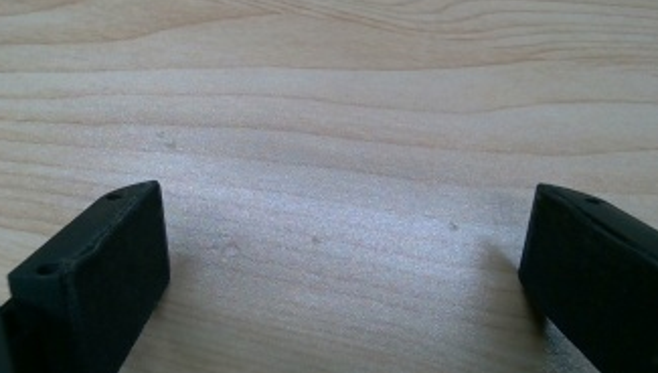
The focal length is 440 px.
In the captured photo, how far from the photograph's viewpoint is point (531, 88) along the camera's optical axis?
129mm

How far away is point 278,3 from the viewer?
0.141 m

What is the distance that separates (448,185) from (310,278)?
0.139 ft

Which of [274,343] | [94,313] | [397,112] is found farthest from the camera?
[397,112]

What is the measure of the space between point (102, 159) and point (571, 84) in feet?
0.434

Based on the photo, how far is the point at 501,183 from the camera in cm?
11.4

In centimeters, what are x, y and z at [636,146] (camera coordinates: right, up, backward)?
(8.2, 1.0, -12.1)

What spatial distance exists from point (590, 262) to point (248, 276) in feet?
0.219

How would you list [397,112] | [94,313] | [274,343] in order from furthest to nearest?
[397,112] > [274,343] > [94,313]

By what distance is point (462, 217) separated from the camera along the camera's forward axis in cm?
10.9

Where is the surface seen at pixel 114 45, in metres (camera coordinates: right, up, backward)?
(-0.065, 0.043, -0.130)

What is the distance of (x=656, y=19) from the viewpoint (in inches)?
5.67

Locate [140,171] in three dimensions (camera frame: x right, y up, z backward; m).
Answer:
(-0.048, 0.004, -0.111)

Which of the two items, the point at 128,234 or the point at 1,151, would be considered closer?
the point at 128,234

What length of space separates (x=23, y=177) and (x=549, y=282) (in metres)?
0.124

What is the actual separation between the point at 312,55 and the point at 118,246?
8.4 centimetres

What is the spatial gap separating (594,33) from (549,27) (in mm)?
13

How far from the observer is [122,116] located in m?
0.118

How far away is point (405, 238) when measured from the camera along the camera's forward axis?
0.346 feet

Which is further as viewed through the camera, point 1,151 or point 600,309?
point 1,151

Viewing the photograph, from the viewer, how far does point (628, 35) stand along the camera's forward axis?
5.52 inches

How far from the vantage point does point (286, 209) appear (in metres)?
0.108
